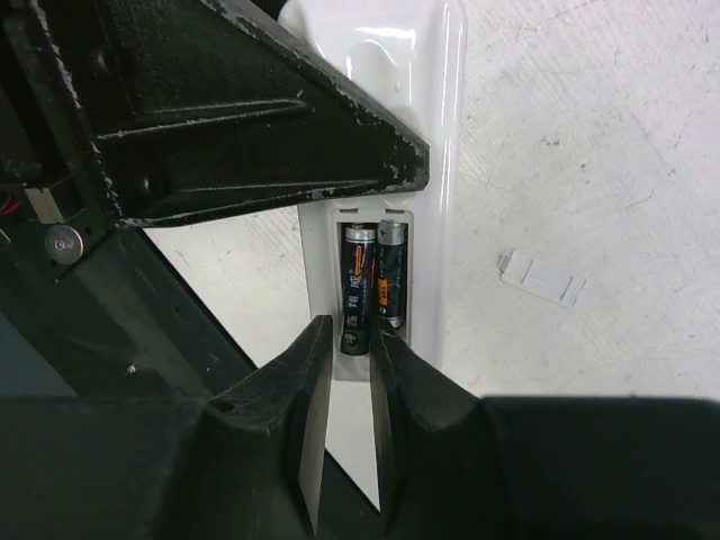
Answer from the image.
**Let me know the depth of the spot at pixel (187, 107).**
Estimated at 108 mm.

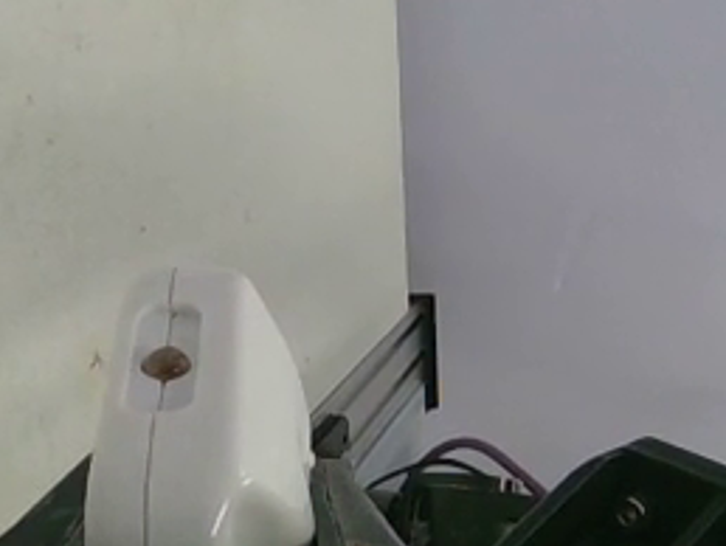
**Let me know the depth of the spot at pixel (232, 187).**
Estimated at 521 mm.

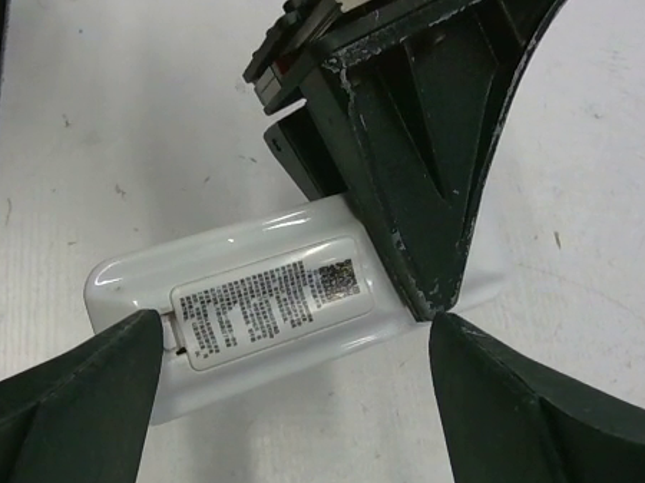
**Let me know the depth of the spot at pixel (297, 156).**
Estimated at 187 mm.

